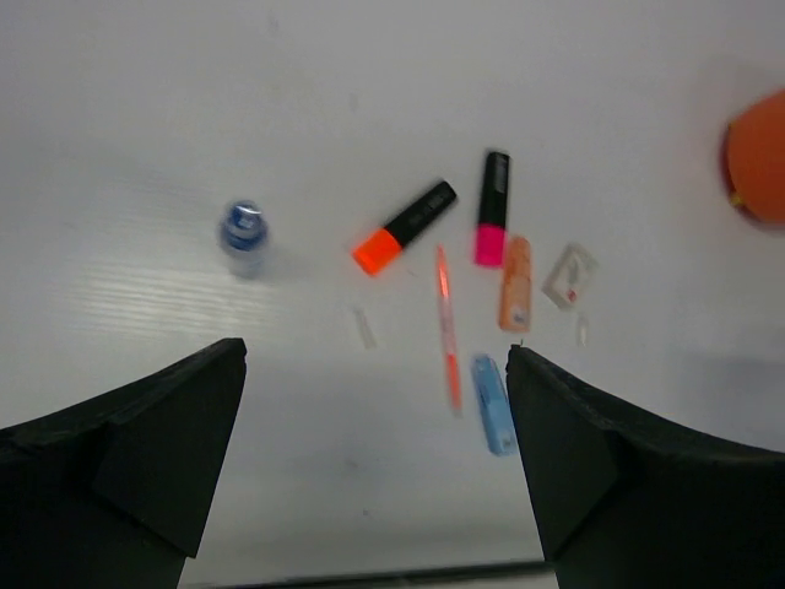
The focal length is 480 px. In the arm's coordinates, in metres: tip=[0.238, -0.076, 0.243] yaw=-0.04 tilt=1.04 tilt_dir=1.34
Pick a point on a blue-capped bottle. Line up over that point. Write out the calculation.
Blue-capped bottle: pixel (243, 232)
Going straight down, the gripper lands at: (289, 356)
Offset right in the image: about -0.040 m
Offset up in the image: about 0.062 m
Image right, in the arm's axes = (cos(yaw), sin(yaw)) = (cos(-0.04), sin(-0.04)) = (0.999, -0.040)
Image up, in the arm's axes = (-sin(yaw), cos(yaw)) = (0.040, 0.999)
Move = offset right * image right + offset up * image up = -0.040 * (0.999, -0.040) + 0.062 * (0.040, 0.999) = (-0.037, 0.064) m
New position = tip + move = (0.238, -0.076) + (-0.037, 0.064) = (0.201, -0.012) m
Length of the move = sqrt((-0.037)^2 + 0.064^2) = 0.074 m
Lined up to begin with (within 0.02 m)? 0.074 >= 0.02, so no
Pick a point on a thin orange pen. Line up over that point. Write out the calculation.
Thin orange pen: pixel (445, 306)
Going straight down, the gripper lands at: (289, 356)
Offset right in the image: about 0.128 m
Offset up in the image: about 0.044 m
Image right, in the arm's axes = (cos(yaw), sin(yaw)) = (cos(-0.04), sin(-0.04)) = (0.999, -0.040)
Image up, in the arm's axes = (-sin(yaw), cos(yaw)) = (0.040, 0.999)
Move = offset right * image right + offset up * image up = 0.128 * (0.999, -0.040) + 0.044 * (0.040, 0.999) = (0.130, 0.039) m
New position = tip + move = (0.238, -0.076) + (0.130, 0.039) = (0.368, -0.037) m
Length of the move = sqrt(0.130^2 + 0.039^2) = 0.136 m
Lined up to begin with (within 0.02 m)? 0.136 >= 0.02, so no
